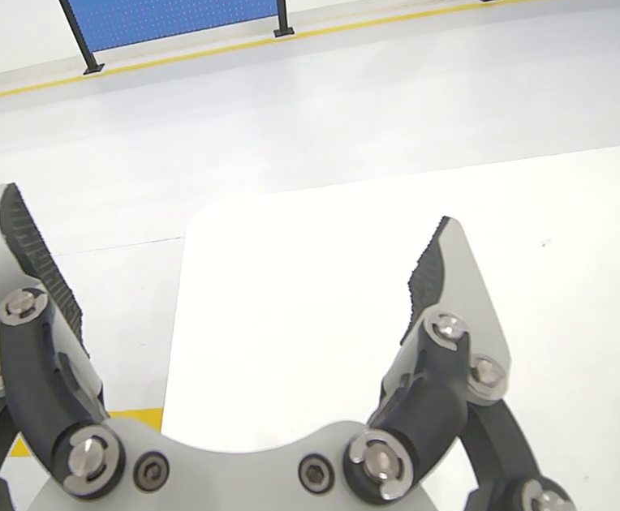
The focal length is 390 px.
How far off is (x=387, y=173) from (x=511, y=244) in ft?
4.084

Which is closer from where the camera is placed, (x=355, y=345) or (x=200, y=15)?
(x=355, y=345)

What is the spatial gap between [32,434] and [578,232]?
1.668ft

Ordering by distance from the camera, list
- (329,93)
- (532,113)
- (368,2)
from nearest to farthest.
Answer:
(532,113) → (329,93) → (368,2)

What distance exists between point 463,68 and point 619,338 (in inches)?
82.94

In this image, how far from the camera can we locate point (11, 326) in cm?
7.4

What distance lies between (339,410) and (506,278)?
0.692ft

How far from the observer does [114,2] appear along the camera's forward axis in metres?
2.222

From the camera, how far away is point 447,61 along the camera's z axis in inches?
85.11

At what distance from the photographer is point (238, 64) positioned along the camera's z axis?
2.314 m

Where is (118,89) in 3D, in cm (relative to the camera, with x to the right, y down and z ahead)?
(-122.1, -106.3, 222.3)

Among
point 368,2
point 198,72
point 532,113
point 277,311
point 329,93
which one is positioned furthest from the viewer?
point 368,2

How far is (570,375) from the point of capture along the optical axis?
356 millimetres

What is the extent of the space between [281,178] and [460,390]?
161.9 cm

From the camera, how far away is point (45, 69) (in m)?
2.465

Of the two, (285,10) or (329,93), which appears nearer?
(329,93)

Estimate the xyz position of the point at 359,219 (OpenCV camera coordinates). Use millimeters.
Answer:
(58, -43, 472)

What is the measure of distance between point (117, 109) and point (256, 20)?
124.5 cm

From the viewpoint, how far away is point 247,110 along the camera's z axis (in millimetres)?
1978

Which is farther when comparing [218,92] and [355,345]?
[218,92]

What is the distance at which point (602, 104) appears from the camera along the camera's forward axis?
6.041ft

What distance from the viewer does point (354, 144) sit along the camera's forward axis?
1.769 metres

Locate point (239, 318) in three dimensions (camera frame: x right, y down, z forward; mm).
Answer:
(-69, 62, 390)
